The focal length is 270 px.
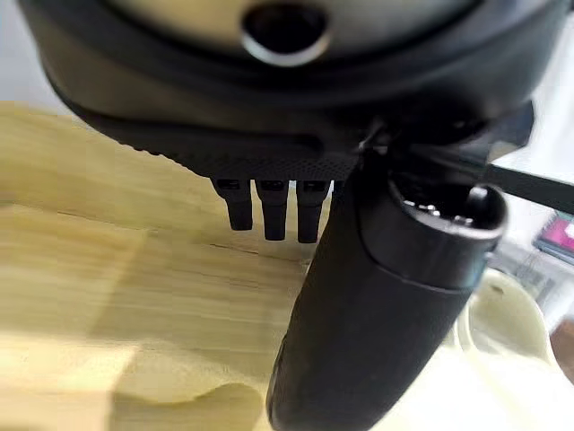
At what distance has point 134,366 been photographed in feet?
0.46

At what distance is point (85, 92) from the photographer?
49 mm

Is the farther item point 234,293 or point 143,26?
point 234,293

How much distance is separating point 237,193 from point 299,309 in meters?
0.07

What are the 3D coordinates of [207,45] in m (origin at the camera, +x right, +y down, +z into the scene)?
(-0.014, -0.028, 0.042)

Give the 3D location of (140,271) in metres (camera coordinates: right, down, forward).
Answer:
(-0.117, 0.034, 0.198)

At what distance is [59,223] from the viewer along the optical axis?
0.674ft

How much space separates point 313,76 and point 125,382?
160 millimetres

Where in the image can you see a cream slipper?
(508, 340)

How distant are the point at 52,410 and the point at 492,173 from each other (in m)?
0.37

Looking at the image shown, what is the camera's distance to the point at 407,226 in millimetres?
50

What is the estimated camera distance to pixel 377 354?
0.06m

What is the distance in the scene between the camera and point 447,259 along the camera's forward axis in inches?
1.95

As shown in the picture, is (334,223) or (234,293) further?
(234,293)

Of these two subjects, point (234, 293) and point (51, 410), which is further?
point (234, 293)

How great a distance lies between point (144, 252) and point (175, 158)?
0.17 meters

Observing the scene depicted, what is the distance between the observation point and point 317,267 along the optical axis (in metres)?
0.07

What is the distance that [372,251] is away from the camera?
0.179 ft
